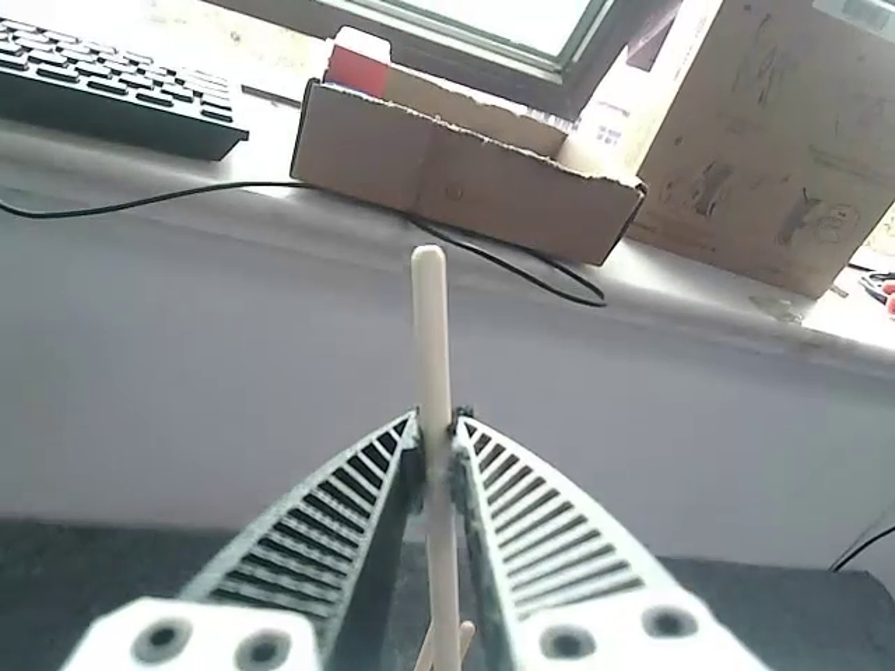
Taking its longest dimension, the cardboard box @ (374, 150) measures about 18 centimeters.
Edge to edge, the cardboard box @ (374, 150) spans 5 centimeters.
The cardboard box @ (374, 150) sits 32 centimeters from the camera.
